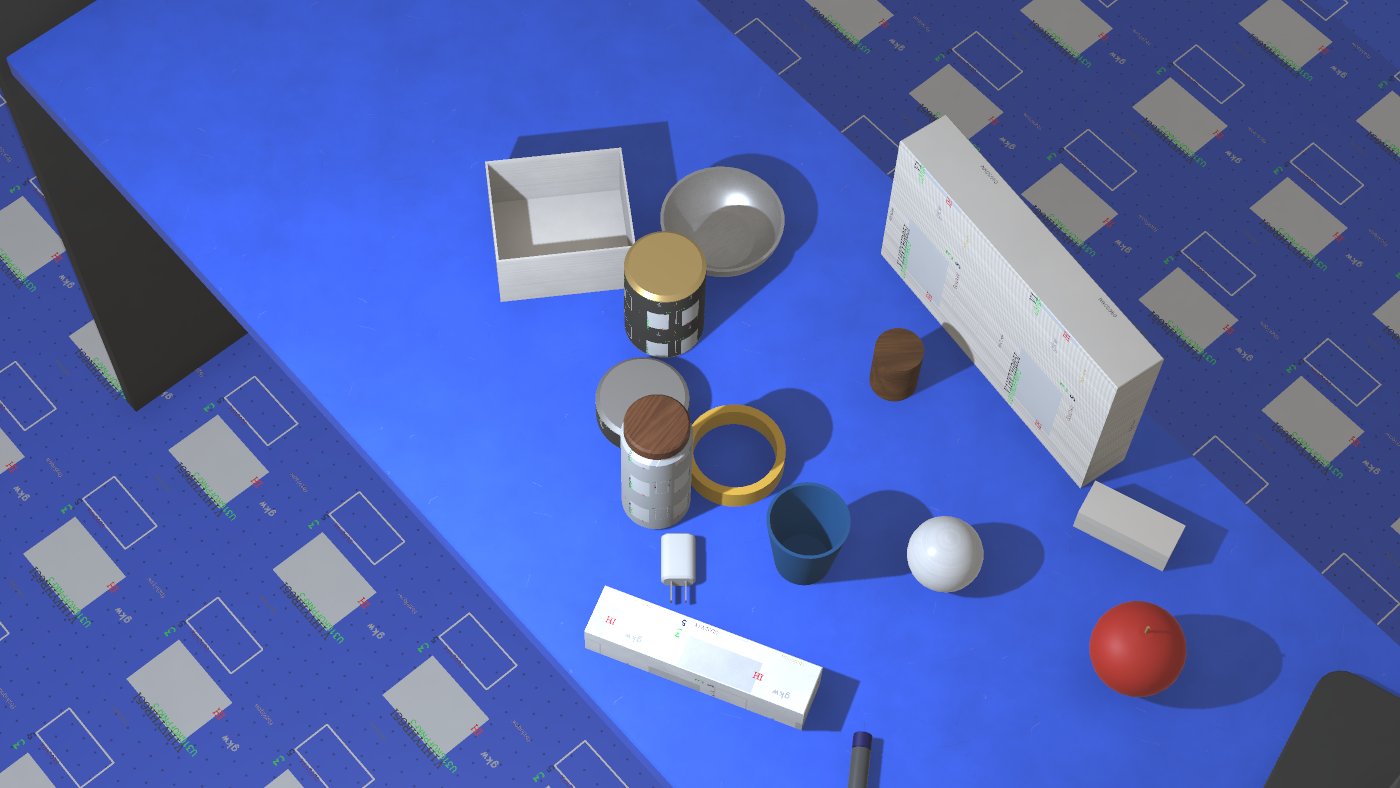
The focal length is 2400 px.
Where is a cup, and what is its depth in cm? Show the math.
Location: (806, 531)
Endpoints: (781, 575), (825, 486)
Span in the image = √((825 − 781)² + (575 − 486)²) = 99 px
True span ≈ 8.6 cm
Distance from the camera = focal length × true span / span in the image = 2400 × 8.6 / 99 = 208.5 cm
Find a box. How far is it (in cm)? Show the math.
Location: (1017, 302)
Endpoints: (897, 159), (1132, 436)
Span in the image = √((1132 − 897)² + (436 − 159)²) = 363 px
True span ≈ 32.1 cm
Distance from the camera = focal length × true span / span in the image = 2400 × 32.1 / 363 = 212.2 cm
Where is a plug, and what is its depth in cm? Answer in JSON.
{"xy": [678, 560], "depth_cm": 210.3}
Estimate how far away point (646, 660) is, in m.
2.05
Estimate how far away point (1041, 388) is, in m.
2.13
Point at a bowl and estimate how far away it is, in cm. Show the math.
Location: (726, 218)
Endpoints: (685, 177), (766, 258)
Span in the image = √((766 − 685)² + (258 − 177)²) = 115 px
True span ≈ 11.0 cm
Distance from the camera = focal length × true span / span in the image = 2400 × 11.0 / 115 = 229.6 cm
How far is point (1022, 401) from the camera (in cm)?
217.6
